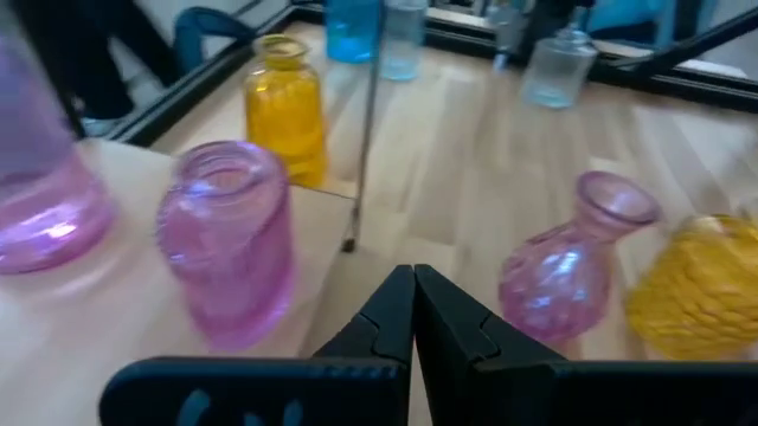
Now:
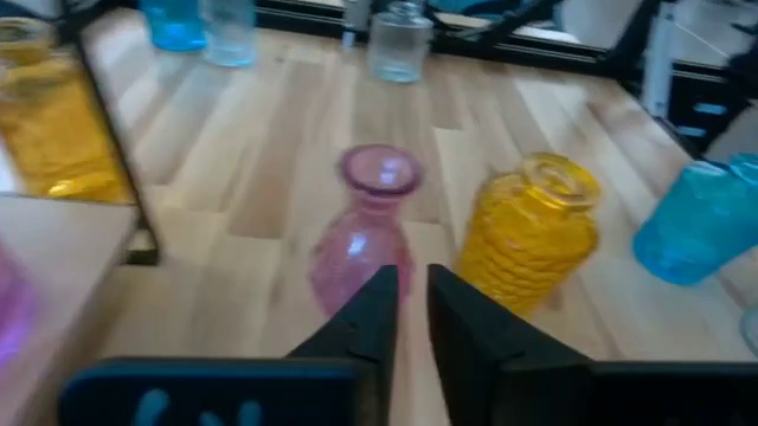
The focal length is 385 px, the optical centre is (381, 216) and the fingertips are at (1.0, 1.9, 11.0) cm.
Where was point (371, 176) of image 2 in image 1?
[607, 202]
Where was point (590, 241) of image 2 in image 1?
out of view
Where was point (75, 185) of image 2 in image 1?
[290, 170]
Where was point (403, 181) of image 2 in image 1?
[640, 211]
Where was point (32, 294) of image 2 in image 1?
[297, 266]
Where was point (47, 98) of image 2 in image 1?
[287, 97]
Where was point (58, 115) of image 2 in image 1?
[291, 112]
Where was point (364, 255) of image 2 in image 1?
[574, 274]
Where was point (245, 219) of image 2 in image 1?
[421, 223]
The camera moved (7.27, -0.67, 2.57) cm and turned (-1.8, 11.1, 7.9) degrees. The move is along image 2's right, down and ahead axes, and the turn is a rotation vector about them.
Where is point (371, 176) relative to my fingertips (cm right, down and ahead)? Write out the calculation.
Same point in image 1: (607, 202)
Lens distortion: small
Without the rotation = (607, 202) rotated by (1.8, -11.1, -7.9) degrees = (512, 168)
Disparity in x = 512 − 371 = 141 px
Pixels from centre = 512 − 381 = 131 px
Depth = (focal length × move right − pixels from centre × move ahead) ÷ disparity = (385 × 7.27 − 131 × 2.57) ÷ 141 = (2798.95 − 336.67) ÷ 141 = 2462.28 ÷ 141 = 17.5 cm
Right of the camera = (x − centre x) × depth ÷ focal length = (371 − 381) × 17.5 ÷ 385 = -0.5 cm
Down from the camera = (y − centre y) × depth ÷ focal length = (176 − 216) × 17.5 ÷ 385 = -1.8 cm
Offset = (right, down, depth) − fingertips = (-0.5, -1.8, 17.5) − (1.0, 1.9, 11.0) = (-1.5, -3.7, 6.5) cm
Would the fingertips close on that exact spot? no
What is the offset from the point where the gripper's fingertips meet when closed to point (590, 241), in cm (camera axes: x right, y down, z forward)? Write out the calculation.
Same point in image 1: out of view, so can't triangulate
Depth by eye ≈ 20.9 cm
Right of the camera = (x − centre x) × depth ÷ focal length = (590 − 381) × 20.9 ÷ 385 = 11.3 cm
Down from the camera = (y − centre y) × depth ÷ focal length = (241 − 216) × 20.9 ÷ 385 = 1.4 cm
Offset = (right, down, depth) − fingertips = (11.3, 1.4, 20.9) − (1.0, 1.9, 11.0) = (10.3, -0.5, 9.9) cm
Would the fingertips close on that exact spot? no
